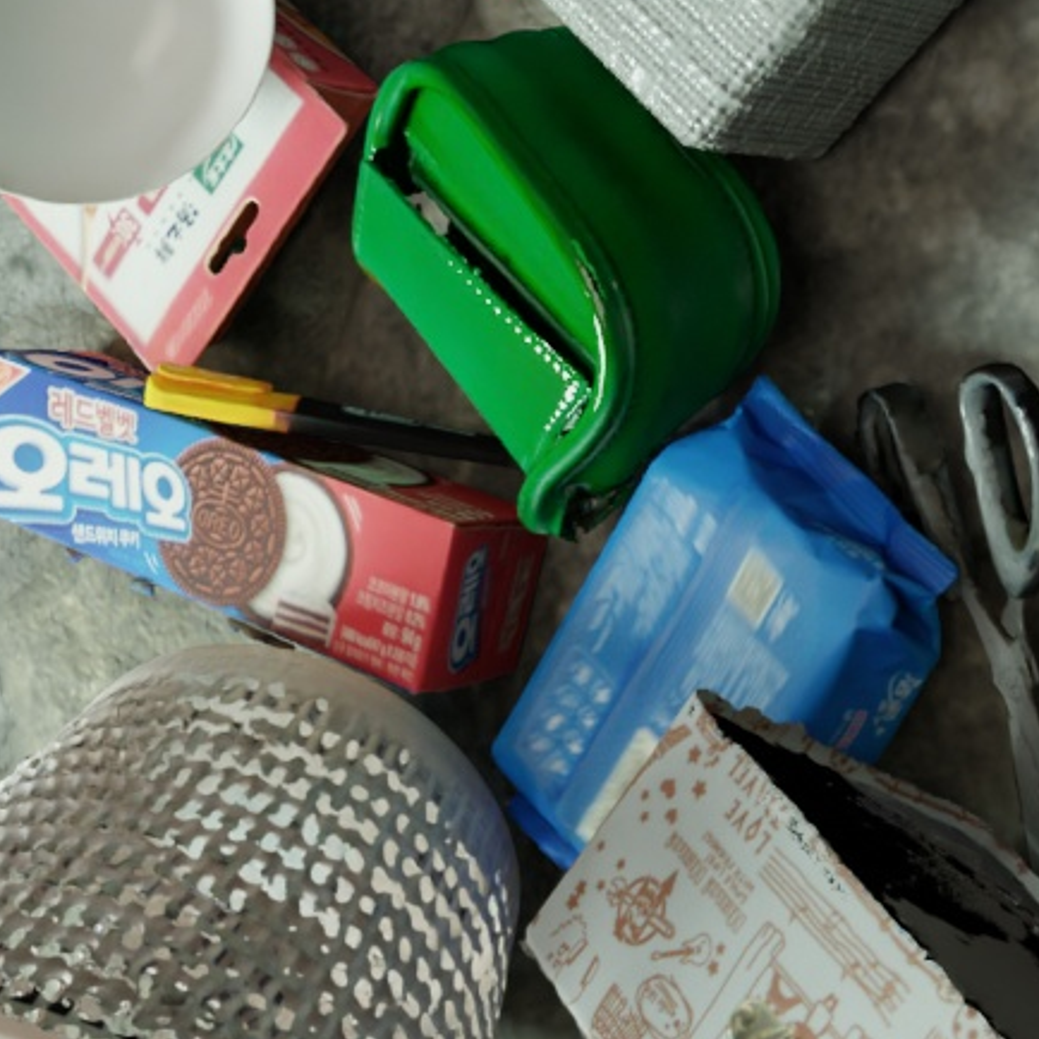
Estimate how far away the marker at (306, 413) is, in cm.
69.7
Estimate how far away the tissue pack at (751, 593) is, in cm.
61.7
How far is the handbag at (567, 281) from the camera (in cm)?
64.4
